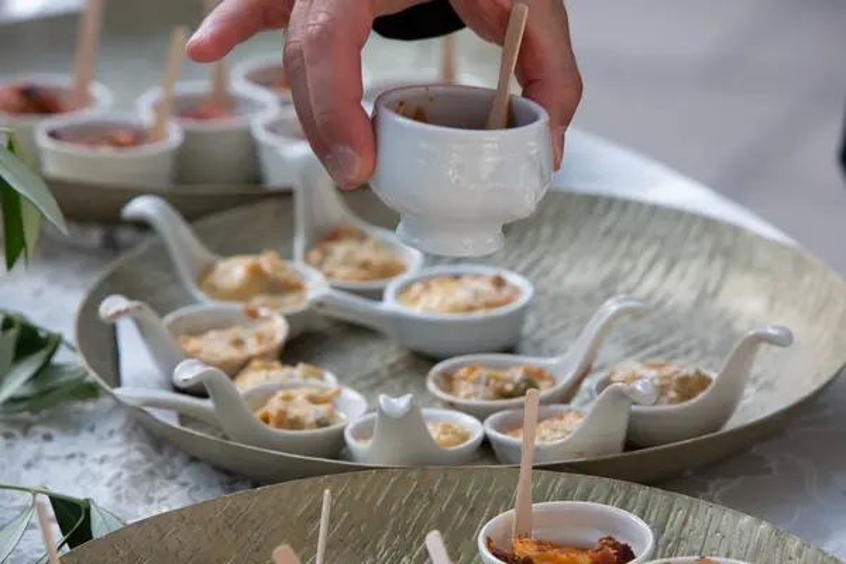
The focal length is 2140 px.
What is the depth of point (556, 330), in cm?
107.2
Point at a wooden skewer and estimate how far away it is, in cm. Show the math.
Pixel: (526, 468)
Endpoints: (520, 536), (533, 389)
Size in pixels = √((533 − 520)² + (536 − 389)²) = 148 px
Real size ≈ 5.4 cm
Depth = focal length × real size / size in pixels = 2140 × 5.4 / 148 = 78.1 cm
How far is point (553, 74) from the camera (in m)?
0.886
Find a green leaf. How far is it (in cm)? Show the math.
Pixel: (72, 520)
Endpoints: (62, 498), (82, 543)
Size in pixels = √((82 − 62)² + (543 − 498)²) = 49 px
Real size ≈ 1.9 cm
Depth = focal length × real size / size in pixels = 2140 × 1.9 / 49 = 83.0 cm
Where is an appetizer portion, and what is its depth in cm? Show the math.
Pixel: (458, 293)
Endpoints: (399, 296), (519, 291)
Size in pixels = √((519 − 399)² + (296 − 291)²) = 120 px
Real size ≈ 5.9 cm
Depth = focal length × real size / size in pixels = 2140 × 5.9 / 120 = 105.2 cm
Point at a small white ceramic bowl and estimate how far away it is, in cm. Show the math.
Pixel: (433, 325)
Endpoints: (315, 308), (523, 319)
Size in pixels = √((523 − 315)² + (319 − 308)²) = 208 px
Real size ≈ 10.0 cm
Depth = focal length × real size / size in pixels = 2140 × 10.0 / 208 = 102.9 cm
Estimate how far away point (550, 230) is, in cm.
117.9
